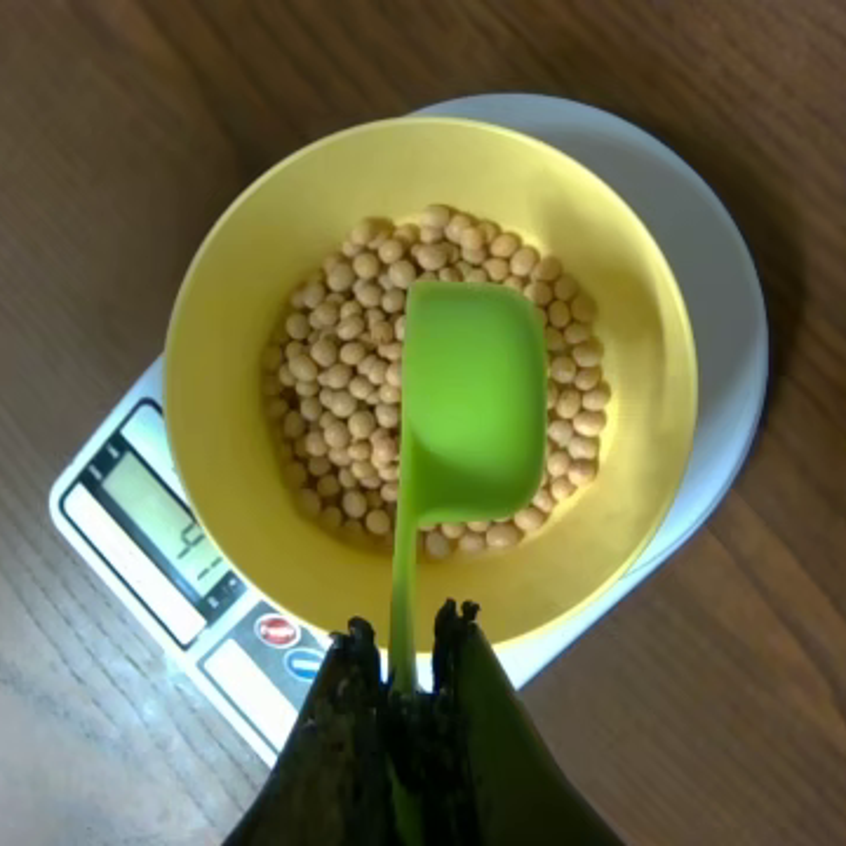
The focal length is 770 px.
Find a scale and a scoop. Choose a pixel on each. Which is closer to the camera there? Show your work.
Scale: pixel (247, 654), depth: about 24.7 cm
Scoop: pixel (473, 332), depth: about 12.0 cm
Comparison: 12.0 < 24.7
Closer to the camera: scoop
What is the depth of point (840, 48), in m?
0.225
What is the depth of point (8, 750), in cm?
28.5
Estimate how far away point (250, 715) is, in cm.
24.9
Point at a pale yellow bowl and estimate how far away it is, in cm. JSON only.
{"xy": [395, 165], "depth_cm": 18.2}
